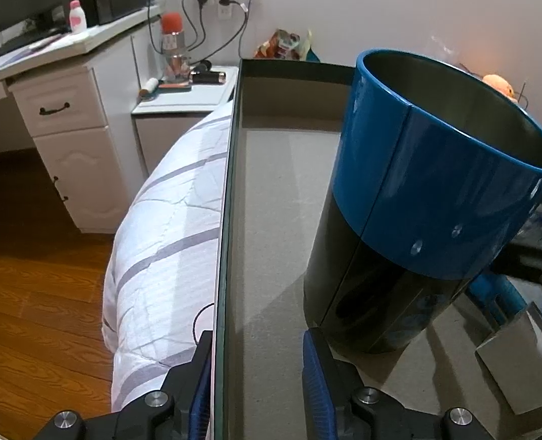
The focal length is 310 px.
Question: Where along the depth axis is the point at (11, 410), counting from the camera? A rough figure will do.
Answer: ~57 cm

Question: Pick the farther one: the point at (143, 332) or the point at (348, 433).
Answer: the point at (143, 332)

Question: Can you see whether the point at (185, 164) or the point at (63, 271) is farther from the camera?
Answer: the point at (63, 271)

Question: How far is the point at (324, 187) from me, looking through this camera? A rough figure will do.
Answer: ~21 cm

